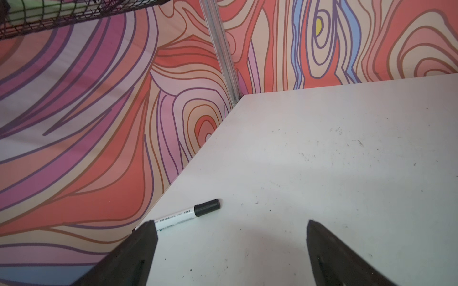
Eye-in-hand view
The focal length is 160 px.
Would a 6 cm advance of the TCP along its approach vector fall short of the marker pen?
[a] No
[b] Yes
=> b
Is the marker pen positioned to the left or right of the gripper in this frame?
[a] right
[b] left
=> b
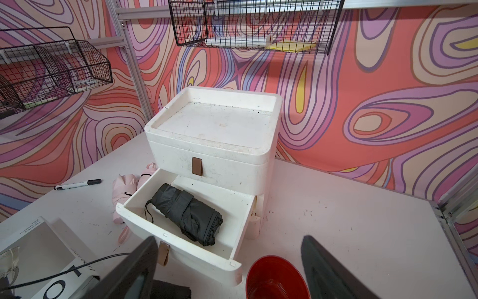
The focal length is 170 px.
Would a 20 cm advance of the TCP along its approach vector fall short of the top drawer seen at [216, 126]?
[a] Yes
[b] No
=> a
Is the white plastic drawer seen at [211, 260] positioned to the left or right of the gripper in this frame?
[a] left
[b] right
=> a
